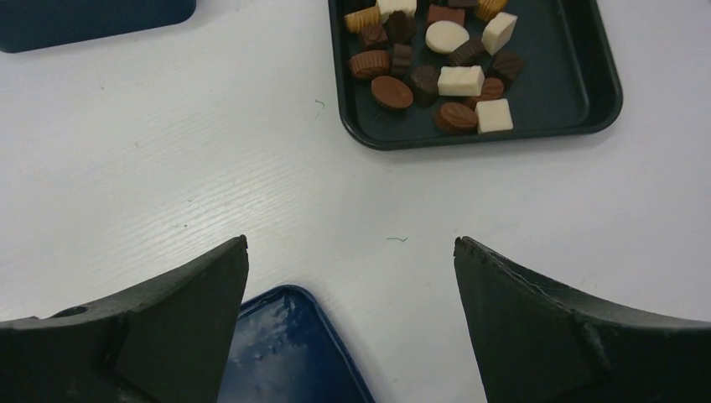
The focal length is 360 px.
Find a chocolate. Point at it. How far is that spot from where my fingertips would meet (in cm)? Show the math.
Where the fingertips would meet: pixel (349, 243), depth: about 15.0 cm
Chocolate: pixel (391, 91), depth: about 30.3 cm
Forward = object depth - fingertip depth = 30.3 - 15.0 = 15.3 cm
Right of the fingertips: about 3.3 cm
Down from the fingertips: about -10.9 cm
Distance = sqrt(forward^2 + right^2 + down^2) = sqrt(15.3^2 + 3.3^2 + (-10.9)^2) = 19.1 cm
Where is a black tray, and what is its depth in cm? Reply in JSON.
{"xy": [563, 96], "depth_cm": 32.6}
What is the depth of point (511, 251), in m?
0.294
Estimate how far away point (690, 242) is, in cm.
30.0
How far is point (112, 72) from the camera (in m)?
0.320
